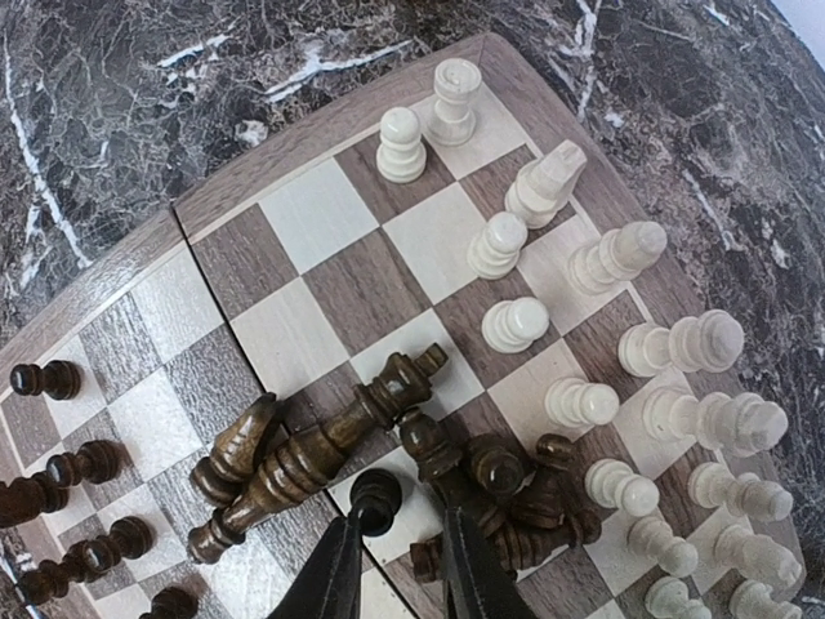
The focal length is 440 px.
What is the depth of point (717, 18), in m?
0.183
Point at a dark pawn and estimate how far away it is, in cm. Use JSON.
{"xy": [96, 463], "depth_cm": 12.0}
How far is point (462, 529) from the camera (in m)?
0.083
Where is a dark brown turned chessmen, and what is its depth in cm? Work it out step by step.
Position in the image: (307, 461)
Edges: (301, 432), (335, 476)
Apparent span = sqrt((335 - 301)^2 + (476 - 432)^2) = 56 px
Physical span: about 1.5 cm
Depth = focal length * physical span / apparent span = 440 * 1.5 / 56 = 11.8 cm
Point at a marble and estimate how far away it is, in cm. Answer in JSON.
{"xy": [133, 97], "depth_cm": 17.8}
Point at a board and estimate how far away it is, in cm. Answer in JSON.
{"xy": [304, 267], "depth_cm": 13.8}
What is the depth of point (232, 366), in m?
0.134
